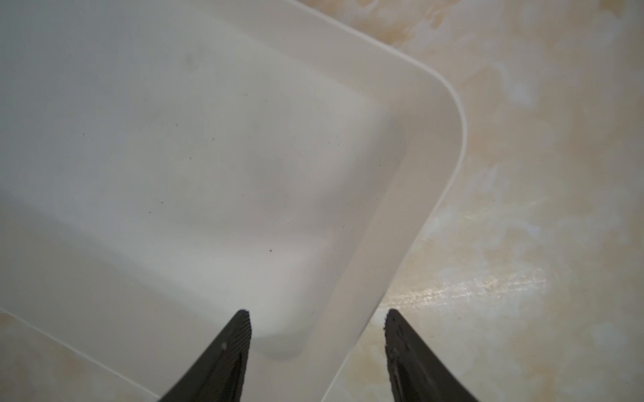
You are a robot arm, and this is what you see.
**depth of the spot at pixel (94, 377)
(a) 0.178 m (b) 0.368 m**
(a) 0.178 m

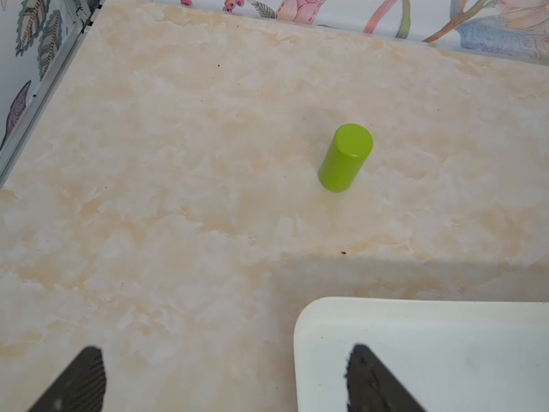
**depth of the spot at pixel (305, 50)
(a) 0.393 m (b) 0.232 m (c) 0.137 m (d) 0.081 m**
(a) 0.393 m

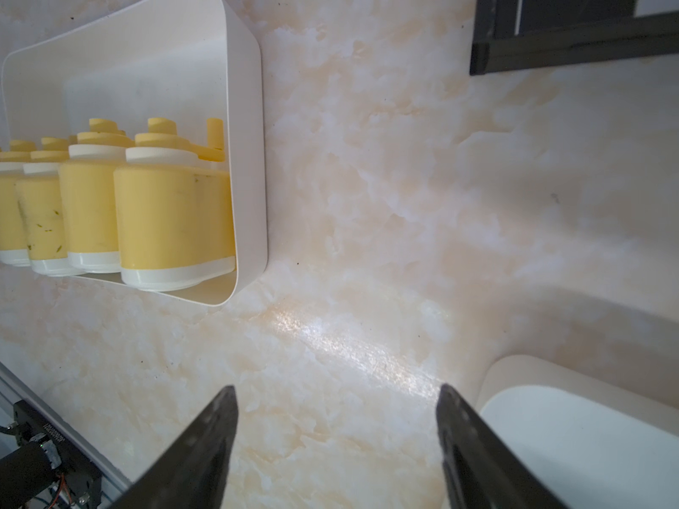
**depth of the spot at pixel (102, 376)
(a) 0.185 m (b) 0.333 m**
(b) 0.333 m

